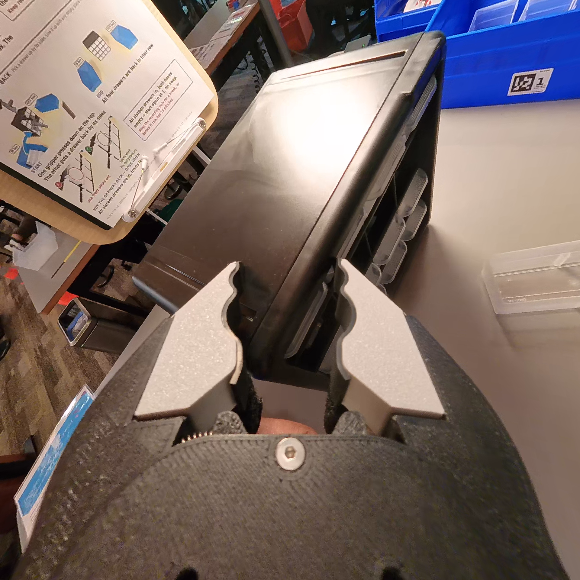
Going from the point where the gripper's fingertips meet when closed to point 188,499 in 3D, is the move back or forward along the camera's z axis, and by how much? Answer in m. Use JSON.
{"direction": "back", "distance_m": 0.108}

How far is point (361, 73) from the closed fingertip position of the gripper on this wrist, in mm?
155

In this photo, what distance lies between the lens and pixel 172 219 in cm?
20.9

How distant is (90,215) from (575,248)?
616 millimetres

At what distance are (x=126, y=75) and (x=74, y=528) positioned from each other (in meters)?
0.49

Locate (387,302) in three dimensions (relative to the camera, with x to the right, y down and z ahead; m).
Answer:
(0.039, 0.005, 0.099)

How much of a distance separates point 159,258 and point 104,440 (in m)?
0.16

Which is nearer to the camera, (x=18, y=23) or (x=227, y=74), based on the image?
(x=18, y=23)

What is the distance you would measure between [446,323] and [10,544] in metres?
2.97

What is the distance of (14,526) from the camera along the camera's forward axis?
5.415 ft

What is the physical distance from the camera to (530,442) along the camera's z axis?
8.61 inches

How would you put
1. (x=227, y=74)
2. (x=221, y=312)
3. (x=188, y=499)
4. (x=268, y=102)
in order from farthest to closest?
1. (x=227, y=74)
2. (x=268, y=102)
3. (x=221, y=312)
4. (x=188, y=499)

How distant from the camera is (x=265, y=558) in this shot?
0.04 m

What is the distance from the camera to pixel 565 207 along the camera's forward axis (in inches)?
11.00

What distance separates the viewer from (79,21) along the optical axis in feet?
1.00

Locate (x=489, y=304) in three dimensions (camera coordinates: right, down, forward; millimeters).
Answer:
(224, 16, 274)

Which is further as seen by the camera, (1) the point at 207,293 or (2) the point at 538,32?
(2) the point at 538,32

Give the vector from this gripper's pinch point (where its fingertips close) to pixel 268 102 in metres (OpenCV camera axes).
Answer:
(-0.019, -0.151, 0.065)

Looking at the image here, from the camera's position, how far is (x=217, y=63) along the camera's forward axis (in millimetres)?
1413

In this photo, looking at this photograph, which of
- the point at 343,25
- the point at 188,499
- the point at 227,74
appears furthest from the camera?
the point at 343,25

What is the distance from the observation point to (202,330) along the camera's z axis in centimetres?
8.6

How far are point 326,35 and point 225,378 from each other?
309.3 centimetres

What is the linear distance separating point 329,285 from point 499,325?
23.3 cm

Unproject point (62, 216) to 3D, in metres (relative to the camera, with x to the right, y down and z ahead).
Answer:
(-0.324, -0.105, 0.347)

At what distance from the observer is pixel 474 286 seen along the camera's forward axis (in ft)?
0.94

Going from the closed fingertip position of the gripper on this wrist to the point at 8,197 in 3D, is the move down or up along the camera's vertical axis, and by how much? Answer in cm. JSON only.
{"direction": "up", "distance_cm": 10.1}

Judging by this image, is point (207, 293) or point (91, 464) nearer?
point (91, 464)
